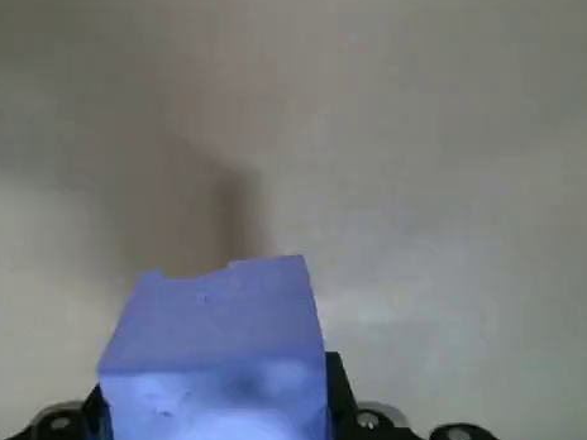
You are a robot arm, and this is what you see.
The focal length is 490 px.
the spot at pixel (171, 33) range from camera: 181 mm
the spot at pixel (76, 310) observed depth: 210 mm
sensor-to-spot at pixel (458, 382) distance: 259 mm
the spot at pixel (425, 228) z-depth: 228 mm
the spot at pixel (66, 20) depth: 173 mm
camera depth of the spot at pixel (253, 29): 186 mm
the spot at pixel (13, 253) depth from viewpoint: 196 mm
